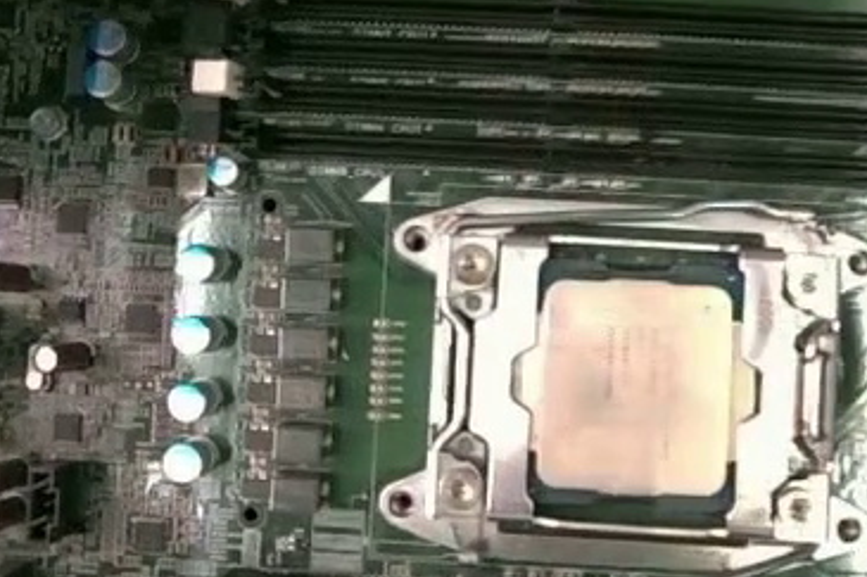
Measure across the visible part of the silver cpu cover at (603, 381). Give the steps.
Physical size ≈ 8.2 cm
Endpoints: (433, 372), (833, 394)
Size in pixels = √((833 - 433)² + (394 - 372)²) = 401 px
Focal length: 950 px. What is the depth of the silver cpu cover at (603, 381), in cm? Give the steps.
Depth = focal length · physical size / size in pixels = 950 · 8.2 / 401 = 19.4 cm
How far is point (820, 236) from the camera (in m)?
0.196
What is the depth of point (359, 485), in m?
0.199
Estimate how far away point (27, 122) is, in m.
0.204
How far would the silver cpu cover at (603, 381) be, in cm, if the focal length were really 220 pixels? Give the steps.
Depth = focal length · physical size / size in pixels = 220 · 8.2 / 401 = 4.5 cm
